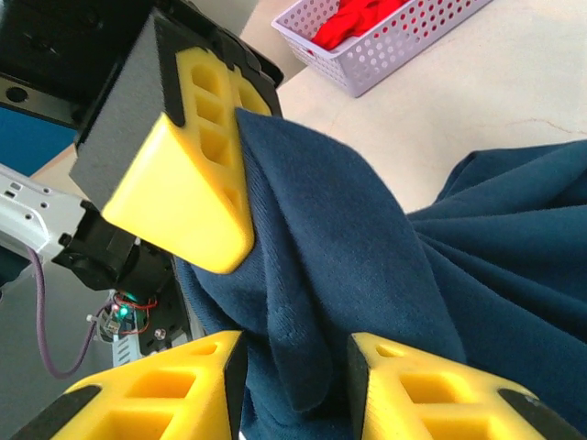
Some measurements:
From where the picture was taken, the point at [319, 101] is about 23.0in away.
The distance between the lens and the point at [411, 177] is 16.2in.
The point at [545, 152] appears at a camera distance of 13.0in.
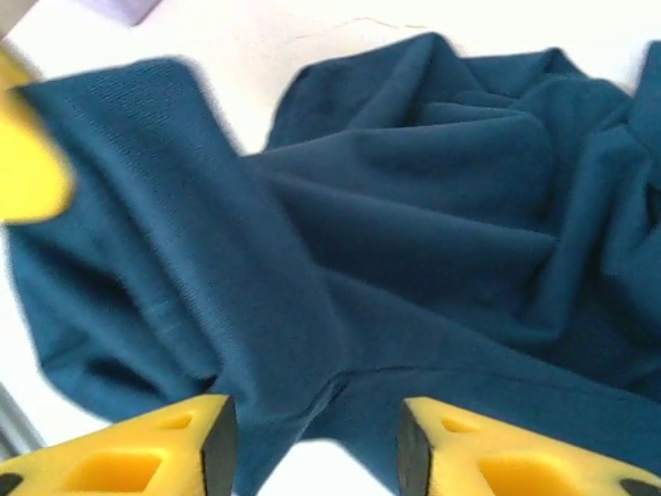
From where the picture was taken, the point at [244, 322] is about 4.8in away.
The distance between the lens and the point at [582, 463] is 2.7in.
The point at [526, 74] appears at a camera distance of 13.6in.
